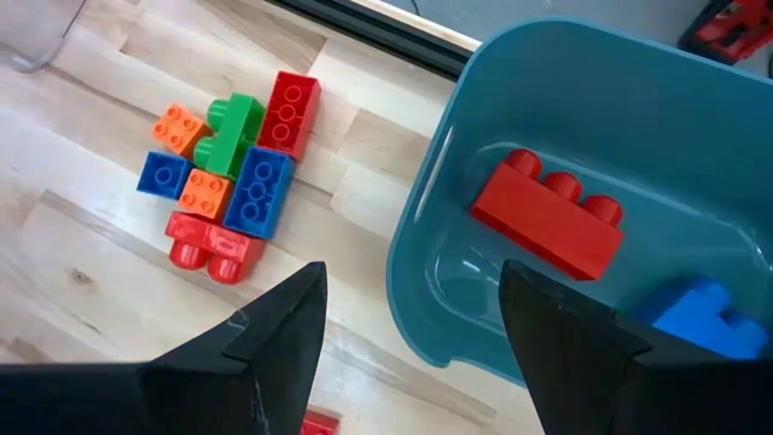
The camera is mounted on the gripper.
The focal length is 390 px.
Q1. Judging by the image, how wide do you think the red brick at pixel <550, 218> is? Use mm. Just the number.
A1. 59

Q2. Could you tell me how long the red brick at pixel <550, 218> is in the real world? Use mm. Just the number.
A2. 97

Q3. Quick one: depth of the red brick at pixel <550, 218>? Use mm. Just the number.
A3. 264

